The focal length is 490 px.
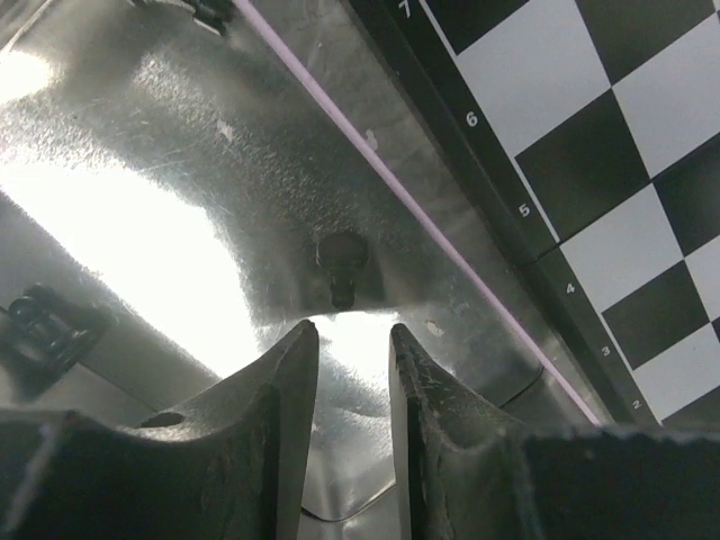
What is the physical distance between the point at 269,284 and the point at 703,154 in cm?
13.7

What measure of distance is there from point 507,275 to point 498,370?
42 millimetres

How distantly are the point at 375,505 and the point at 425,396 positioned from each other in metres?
0.140

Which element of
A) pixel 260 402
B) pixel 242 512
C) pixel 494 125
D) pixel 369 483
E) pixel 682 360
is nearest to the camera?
pixel 242 512

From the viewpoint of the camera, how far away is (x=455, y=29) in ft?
0.388

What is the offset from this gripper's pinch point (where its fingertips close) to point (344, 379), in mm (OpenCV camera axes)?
(-3, 21, 25)

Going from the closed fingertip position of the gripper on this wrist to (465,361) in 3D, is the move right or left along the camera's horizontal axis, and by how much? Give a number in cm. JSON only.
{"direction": "right", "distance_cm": 4.1}

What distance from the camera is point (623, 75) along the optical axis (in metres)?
0.128

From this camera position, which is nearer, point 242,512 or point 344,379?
point 242,512

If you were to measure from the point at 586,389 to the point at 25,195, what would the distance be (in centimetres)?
20.1

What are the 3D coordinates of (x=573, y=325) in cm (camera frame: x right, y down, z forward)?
(7.2, 1.9, 16.1)

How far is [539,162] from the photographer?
0.443 feet

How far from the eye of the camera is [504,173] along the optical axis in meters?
0.135

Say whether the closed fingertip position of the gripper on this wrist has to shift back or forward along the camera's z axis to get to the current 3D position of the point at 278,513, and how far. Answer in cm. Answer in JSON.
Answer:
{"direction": "back", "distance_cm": 6.0}

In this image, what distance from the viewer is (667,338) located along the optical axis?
0.168 metres

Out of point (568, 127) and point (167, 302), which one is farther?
point (167, 302)

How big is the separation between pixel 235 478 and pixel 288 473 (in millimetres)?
41

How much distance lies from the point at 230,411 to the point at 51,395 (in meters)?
0.107

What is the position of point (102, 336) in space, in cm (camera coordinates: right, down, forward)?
(-8.2, 2.1, 15.6)

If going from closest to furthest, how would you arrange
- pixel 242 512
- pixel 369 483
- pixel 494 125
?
pixel 242 512 < pixel 494 125 < pixel 369 483

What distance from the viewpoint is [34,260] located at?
14.3cm

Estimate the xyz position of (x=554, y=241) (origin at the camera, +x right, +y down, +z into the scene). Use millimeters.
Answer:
(59, -9, 146)

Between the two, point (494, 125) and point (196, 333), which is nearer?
point (494, 125)

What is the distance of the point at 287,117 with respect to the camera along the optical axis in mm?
134

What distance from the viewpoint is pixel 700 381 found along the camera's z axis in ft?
0.587

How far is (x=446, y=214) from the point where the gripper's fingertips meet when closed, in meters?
0.046

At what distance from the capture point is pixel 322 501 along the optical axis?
0.644 ft
